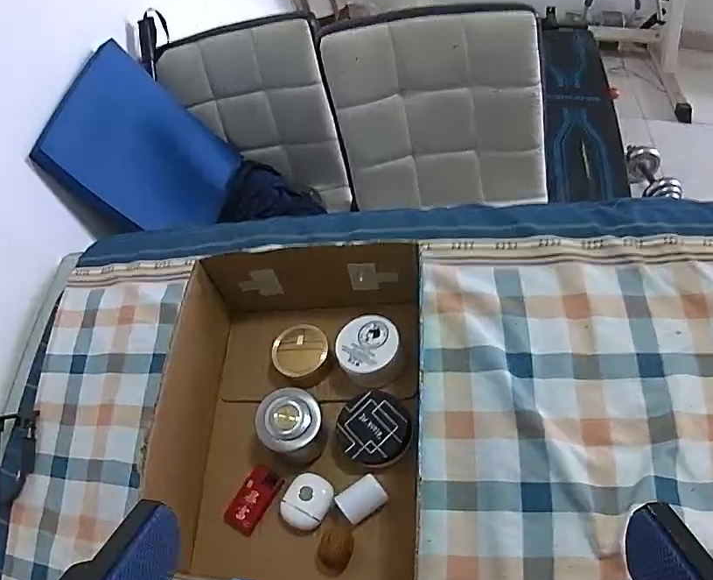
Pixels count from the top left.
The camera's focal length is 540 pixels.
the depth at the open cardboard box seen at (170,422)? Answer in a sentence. The open cardboard box seen at (170,422) lies at roughly 51.5 cm from the camera.
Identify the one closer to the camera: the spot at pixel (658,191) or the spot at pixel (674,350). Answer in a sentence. Of the spot at pixel (658,191) and the spot at pixel (674,350), the camera is closer to the spot at pixel (674,350).
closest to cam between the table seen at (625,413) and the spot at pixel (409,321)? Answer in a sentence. Comparing how far the table seen at (625,413) and the spot at pixel (409,321) are from the camera, the nearer is the table seen at (625,413).
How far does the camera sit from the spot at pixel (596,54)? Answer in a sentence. From the lens, the spot at pixel (596,54) is about 177.4 cm away.
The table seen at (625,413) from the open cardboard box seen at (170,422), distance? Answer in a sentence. The table seen at (625,413) and the open cardboard box seen at (170,422) sit about 46.9 cm from each other.
